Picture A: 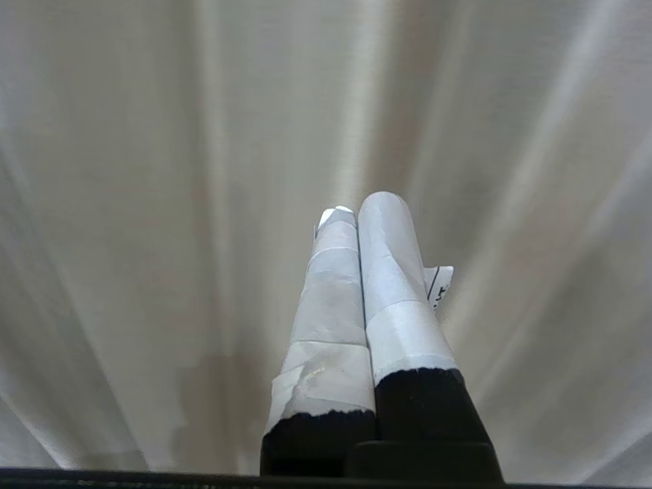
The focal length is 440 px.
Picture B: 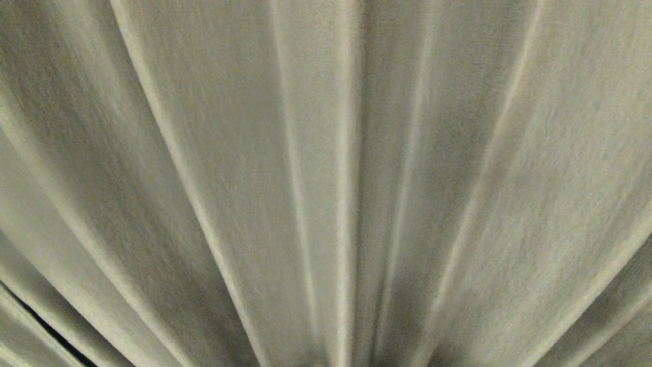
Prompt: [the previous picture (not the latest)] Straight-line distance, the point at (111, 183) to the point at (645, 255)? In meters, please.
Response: Around 0.383 metres.

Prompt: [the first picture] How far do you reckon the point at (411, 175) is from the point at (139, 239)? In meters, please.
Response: Around 0.201 metres.

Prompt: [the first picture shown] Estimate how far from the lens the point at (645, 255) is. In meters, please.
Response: Around 0.317 metres.

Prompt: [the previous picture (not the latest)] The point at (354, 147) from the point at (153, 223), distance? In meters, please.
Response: Around 0.155 metres.

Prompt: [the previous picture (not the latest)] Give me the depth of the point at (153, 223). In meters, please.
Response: Around 0.315 metres.

